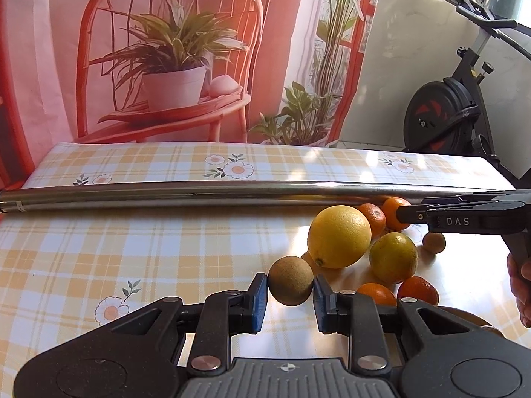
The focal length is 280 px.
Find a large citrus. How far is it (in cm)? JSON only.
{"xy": [339, 237], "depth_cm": 22.8}
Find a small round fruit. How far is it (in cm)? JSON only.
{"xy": [291, 280], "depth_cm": 14.0}
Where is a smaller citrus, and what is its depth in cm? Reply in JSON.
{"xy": [393, 257], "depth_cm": 23.1}
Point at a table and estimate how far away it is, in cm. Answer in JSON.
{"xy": [105, 244], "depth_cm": 22.9}
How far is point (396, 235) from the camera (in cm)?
24.2
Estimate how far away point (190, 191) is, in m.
0.270
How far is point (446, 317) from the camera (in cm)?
7.7
